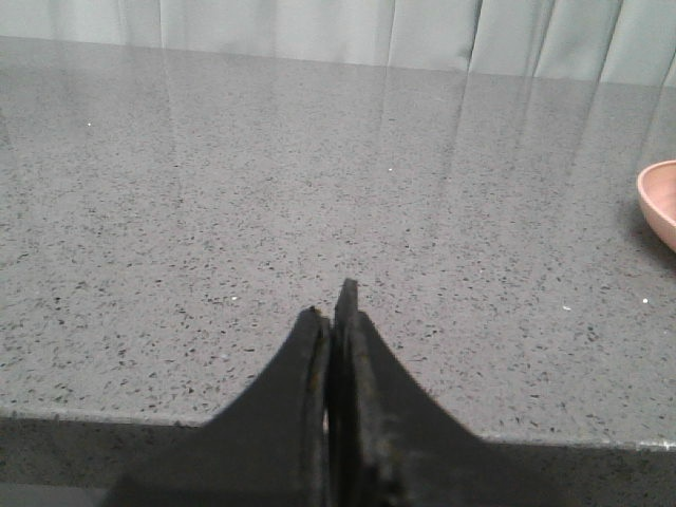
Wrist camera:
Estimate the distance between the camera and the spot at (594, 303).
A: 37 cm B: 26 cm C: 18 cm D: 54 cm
B
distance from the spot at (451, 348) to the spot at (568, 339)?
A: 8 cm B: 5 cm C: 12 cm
B
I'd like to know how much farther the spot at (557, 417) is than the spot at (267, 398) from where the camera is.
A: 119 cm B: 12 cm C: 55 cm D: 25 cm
B
